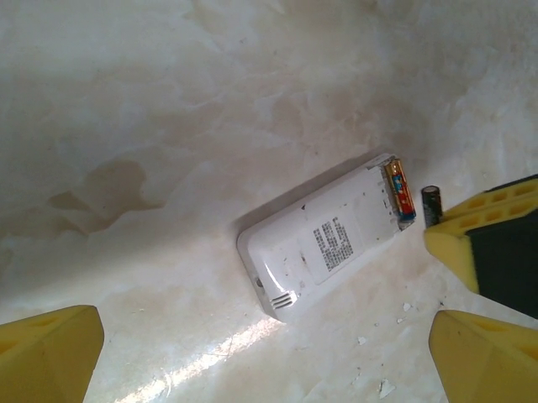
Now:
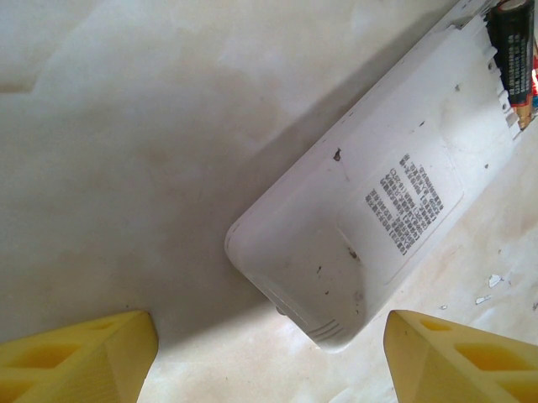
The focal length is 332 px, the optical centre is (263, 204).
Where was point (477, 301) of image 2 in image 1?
[398, 321]
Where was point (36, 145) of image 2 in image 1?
[163, 231]
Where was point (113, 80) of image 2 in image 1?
[197, 200]
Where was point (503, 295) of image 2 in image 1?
[415, 317]
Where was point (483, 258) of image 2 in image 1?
[396, 291]
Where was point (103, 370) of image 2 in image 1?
on the gripper
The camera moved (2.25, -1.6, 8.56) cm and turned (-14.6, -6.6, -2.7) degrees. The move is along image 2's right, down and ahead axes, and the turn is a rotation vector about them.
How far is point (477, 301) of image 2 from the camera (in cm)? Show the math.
In image 1: (398, 321)
Lens distortion: small
Without the rotation = (398, 321) rotated by (14.6, 6.6, 2.7) degrees = (432, 243)
Disparity in y = 243 - 301 = -58 px
Pixels from centre = 243 - 204 = 39 px
Depth = (focal length * move down - pixels from centre * move ahead) / disparity = (332 * (-1.6) - 39 * 8.56) / (-58) = (-531.2 - 333.84) / (-58) = -865.04 / (-58) = 14.9 cm
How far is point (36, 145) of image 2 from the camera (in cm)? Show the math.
In image 1: (163, 231)
Lens distortion: small
Without the rotation = (163, 231) rotated by (14.6, 6.6, 2.7) degrees = (203, 142)
Disparity in x = 203 - 36 = 167 px
Pixels from centre = 203 - 263 = -60 px
Depth = (focal length * move right - pixels from centre * move ahead) / disparity = (332 * 2.25 - (-60) * 8.56) / 167 = (747 - (-513.6)) / 167 = 1260.6 / 167 = 7.5 cm
